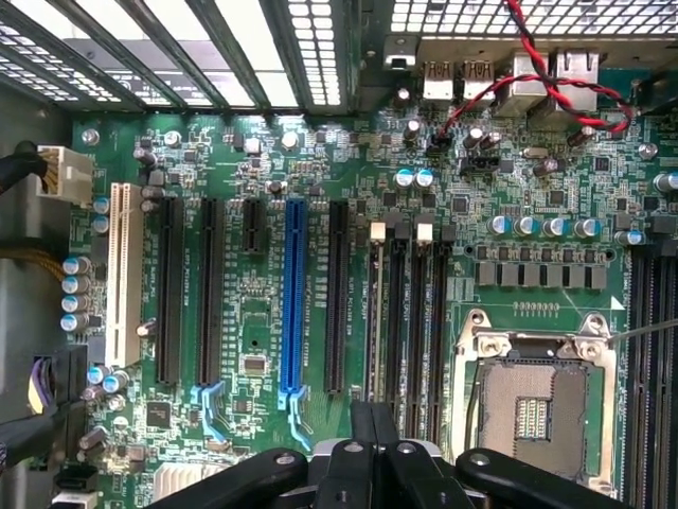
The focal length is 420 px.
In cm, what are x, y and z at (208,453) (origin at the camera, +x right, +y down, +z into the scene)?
(-6.4, 9.6, 20.5)

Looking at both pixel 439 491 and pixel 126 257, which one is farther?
pixel 126 257

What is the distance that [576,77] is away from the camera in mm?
169

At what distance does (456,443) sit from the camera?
19.9cm

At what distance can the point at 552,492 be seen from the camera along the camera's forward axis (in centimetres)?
8.1

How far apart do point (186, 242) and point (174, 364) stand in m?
0.060

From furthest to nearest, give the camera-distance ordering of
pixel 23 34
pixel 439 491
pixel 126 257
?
pixel 126 257 > pixel 23 34 > pixel 439 491

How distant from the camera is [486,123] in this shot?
7.88 inches

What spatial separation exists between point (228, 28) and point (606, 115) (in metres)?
0.176

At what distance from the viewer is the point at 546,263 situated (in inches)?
7.78

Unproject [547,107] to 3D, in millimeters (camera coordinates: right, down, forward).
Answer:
(90, -65, 178)

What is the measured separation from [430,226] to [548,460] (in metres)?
0.127

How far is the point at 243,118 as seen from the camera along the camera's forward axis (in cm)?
20.5

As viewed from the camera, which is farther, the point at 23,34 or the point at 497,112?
the point at 497,112

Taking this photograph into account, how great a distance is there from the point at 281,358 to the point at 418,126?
12.6 centimetres

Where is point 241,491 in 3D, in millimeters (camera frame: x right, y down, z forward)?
(-19, 45, 81)

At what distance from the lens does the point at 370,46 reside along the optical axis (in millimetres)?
174

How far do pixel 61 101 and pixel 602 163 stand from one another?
25.8 centimetres

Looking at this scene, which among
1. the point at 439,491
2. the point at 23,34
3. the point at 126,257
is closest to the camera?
the point at 439,491

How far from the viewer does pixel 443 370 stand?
0.200 meters

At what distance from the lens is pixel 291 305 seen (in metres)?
0.197

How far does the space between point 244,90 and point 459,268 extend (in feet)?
0.417

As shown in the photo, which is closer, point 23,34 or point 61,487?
point 23,34
